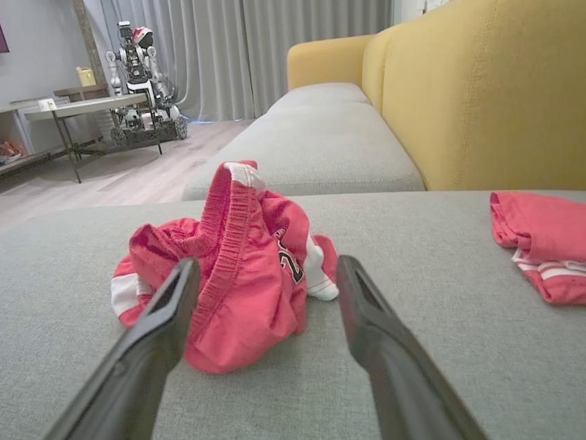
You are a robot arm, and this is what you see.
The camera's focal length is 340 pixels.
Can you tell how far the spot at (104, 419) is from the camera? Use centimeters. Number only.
6.0

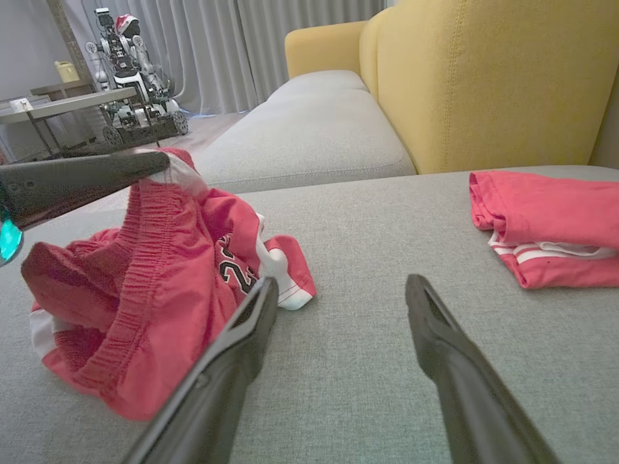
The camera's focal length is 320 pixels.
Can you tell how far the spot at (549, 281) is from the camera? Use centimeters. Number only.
22.4

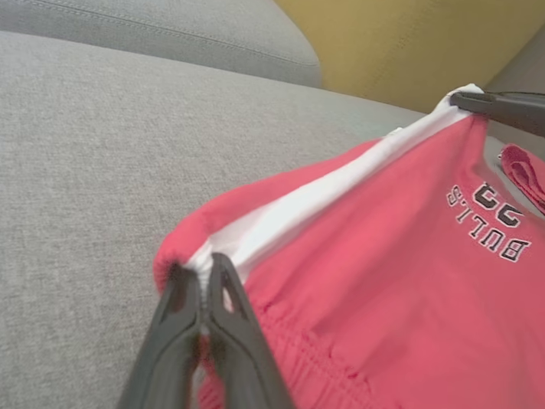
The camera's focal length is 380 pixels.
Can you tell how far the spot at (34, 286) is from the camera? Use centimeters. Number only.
12.1

